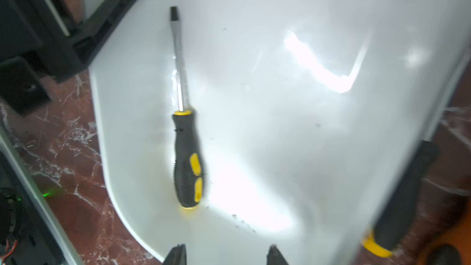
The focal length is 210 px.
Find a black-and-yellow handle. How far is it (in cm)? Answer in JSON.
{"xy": [402, 199], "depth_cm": 15.6}
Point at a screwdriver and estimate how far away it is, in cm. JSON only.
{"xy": [187, 154], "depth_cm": 17.7}
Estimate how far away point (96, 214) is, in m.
0.254
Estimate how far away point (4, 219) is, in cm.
25.8
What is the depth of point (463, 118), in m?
0.165
